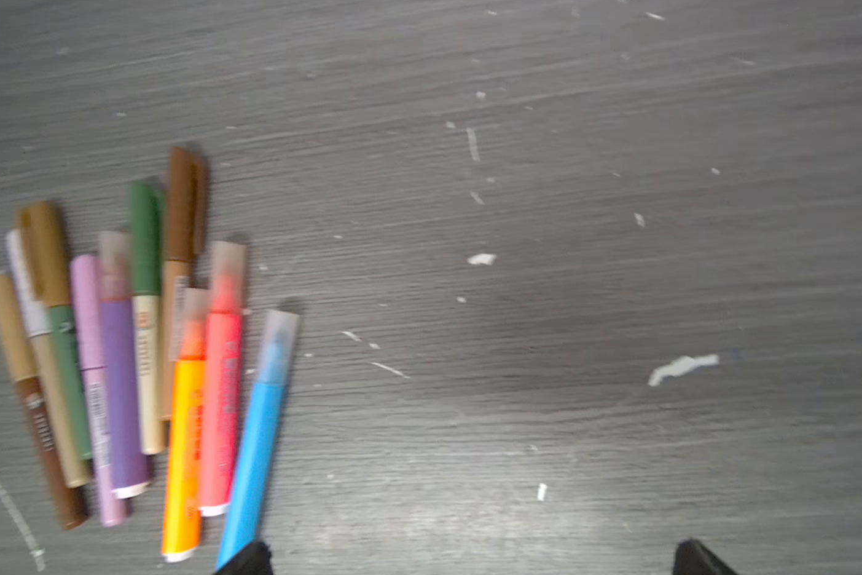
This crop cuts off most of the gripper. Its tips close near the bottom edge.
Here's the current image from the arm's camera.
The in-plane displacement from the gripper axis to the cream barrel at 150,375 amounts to 18.0 cm to the left and 3.3 cm down.
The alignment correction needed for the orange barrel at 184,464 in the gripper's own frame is 15.6 cm to the left and 6.8 cm down.
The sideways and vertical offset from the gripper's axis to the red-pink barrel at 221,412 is 13.7 cm to the left and 4.5 cm down.
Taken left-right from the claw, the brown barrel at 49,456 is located 24.0 cm to the left.
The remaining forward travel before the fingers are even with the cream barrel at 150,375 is 12.2 cm.
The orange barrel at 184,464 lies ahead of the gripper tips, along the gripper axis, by 9.7 cm.
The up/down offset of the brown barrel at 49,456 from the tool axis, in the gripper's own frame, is 7.3 cm down.
